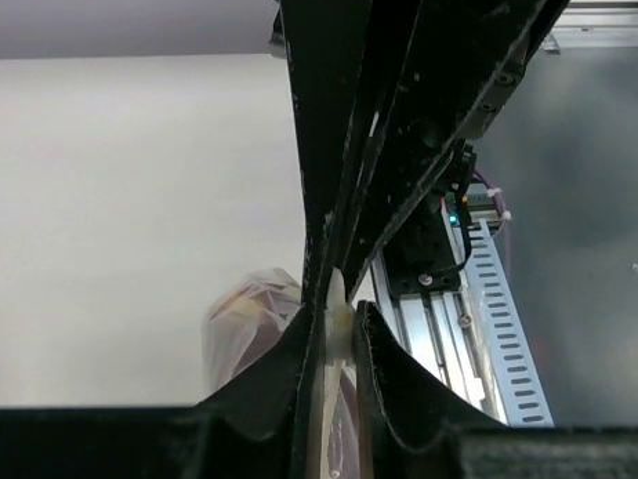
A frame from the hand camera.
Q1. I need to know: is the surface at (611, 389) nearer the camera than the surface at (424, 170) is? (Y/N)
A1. N

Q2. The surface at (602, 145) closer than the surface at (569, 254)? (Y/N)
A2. N

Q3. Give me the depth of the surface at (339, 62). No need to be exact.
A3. Roughly 0.12 metres

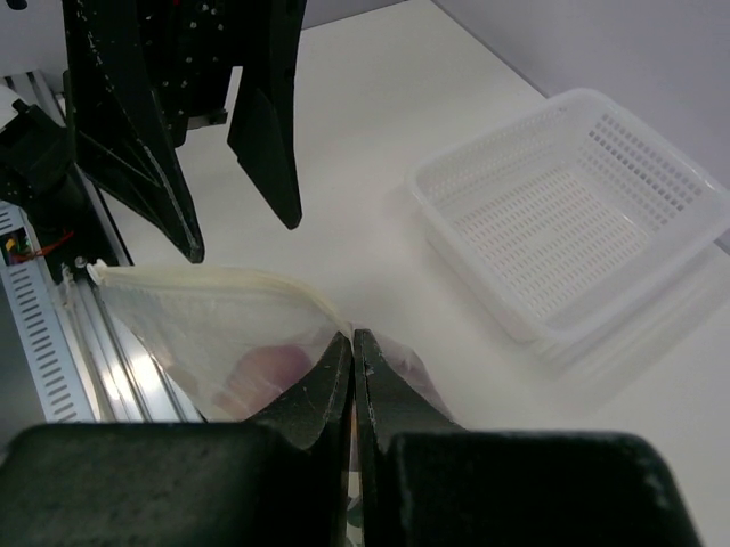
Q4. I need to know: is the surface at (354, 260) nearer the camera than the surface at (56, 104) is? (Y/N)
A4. Y

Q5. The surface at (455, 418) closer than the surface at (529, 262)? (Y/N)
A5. Y

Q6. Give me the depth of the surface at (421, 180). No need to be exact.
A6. Roughly 0.53 metres

